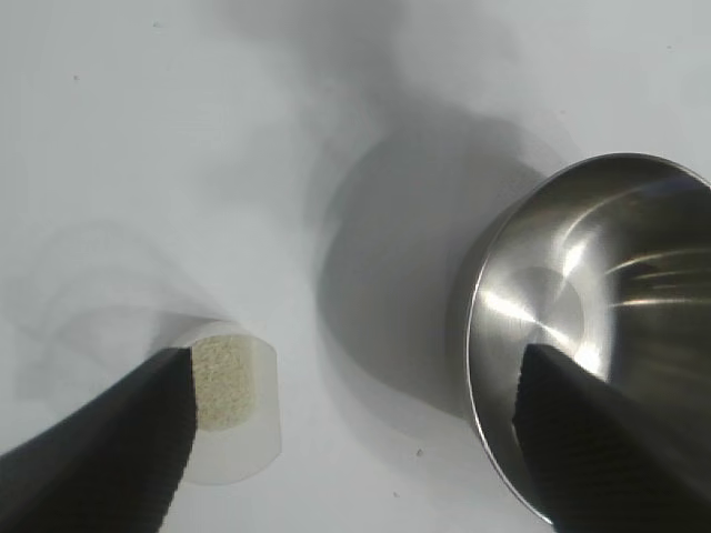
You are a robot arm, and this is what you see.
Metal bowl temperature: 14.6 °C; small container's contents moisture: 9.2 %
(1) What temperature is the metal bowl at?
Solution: 14.6 °C
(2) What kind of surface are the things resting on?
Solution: They are resting on a plain white surface.
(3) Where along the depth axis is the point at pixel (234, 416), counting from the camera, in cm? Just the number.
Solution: 33.7
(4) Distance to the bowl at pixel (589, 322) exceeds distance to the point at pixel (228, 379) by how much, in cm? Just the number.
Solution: 5.2
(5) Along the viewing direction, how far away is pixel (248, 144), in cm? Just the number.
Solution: 34.3
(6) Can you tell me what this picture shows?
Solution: Two dark gripper fingers reach over a white surface holding a shiny metal bowl and a small translucent container with something tan and grainy in it.
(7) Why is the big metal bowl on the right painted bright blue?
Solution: It isn't blue; it's silver-coloured metal.
